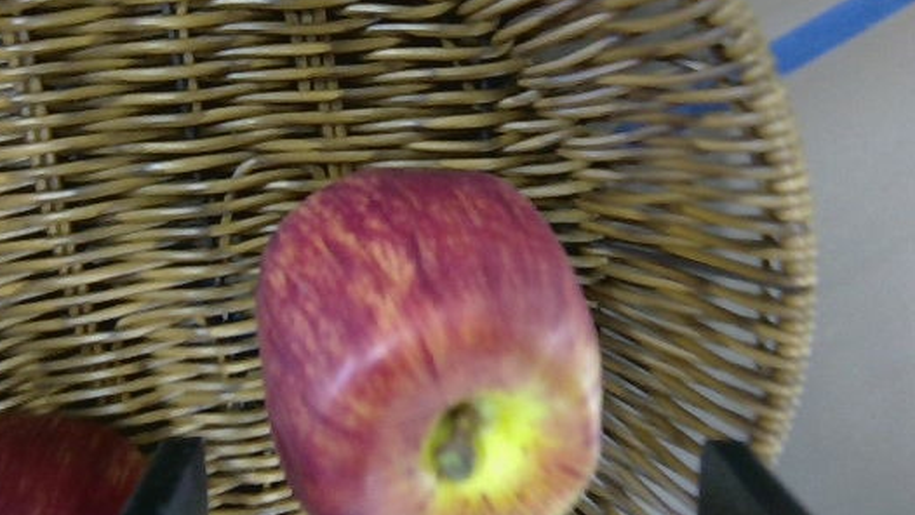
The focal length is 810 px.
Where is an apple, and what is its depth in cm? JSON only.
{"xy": [423, 361], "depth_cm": 12.5}
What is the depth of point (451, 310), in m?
0.126
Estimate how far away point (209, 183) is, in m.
0.180
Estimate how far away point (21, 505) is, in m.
0.152
